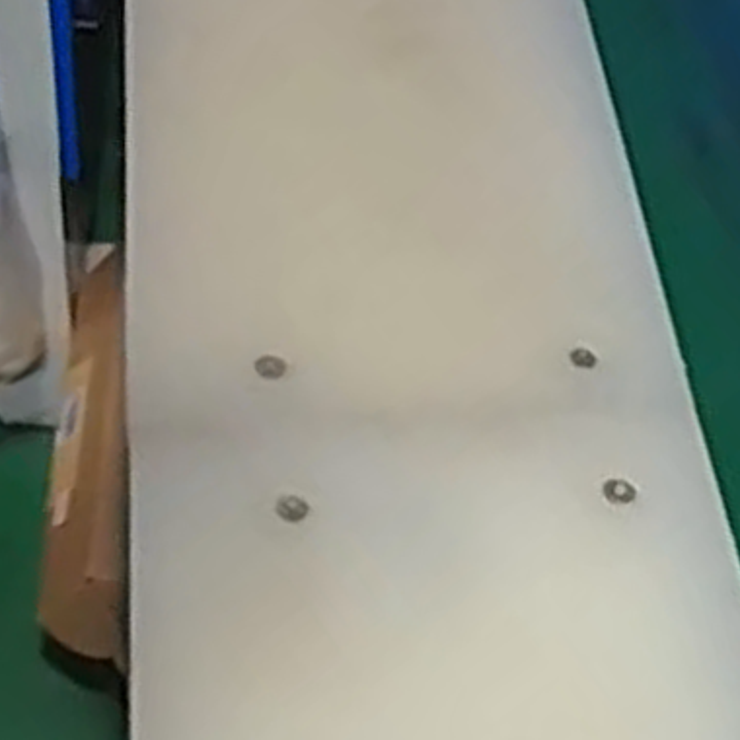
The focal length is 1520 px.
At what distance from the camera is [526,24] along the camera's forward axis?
2.526 feet

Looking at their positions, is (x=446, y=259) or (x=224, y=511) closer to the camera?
(x=224, y=511)

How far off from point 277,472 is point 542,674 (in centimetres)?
13.3

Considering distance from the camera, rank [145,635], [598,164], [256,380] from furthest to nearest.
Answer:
[598,164], [256,380], [145,635]

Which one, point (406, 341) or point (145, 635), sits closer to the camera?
point (145, 635)

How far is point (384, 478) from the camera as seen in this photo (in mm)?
622

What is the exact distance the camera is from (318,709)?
564mm

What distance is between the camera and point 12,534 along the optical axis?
4.740ft

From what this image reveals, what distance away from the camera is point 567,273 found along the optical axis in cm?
68.7

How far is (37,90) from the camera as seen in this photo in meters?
1.206

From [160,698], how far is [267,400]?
141 mm

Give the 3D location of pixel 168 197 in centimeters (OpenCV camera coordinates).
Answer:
(-9.2, -7.8, 69.0)

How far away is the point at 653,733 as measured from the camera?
1.838ft

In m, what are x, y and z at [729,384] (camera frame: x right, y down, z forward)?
(0.161, 0.007, 0.691)

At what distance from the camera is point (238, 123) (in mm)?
712

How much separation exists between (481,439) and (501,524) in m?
0.041

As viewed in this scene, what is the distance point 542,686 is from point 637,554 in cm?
7.3

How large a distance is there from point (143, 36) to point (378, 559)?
314 millimetres

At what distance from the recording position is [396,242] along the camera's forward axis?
0.686 meters

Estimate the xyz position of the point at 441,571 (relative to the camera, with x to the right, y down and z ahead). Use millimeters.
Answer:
(28, 79, 601)

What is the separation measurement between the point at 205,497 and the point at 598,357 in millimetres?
184

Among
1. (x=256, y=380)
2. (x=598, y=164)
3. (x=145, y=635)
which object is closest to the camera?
(x=145, y=635)
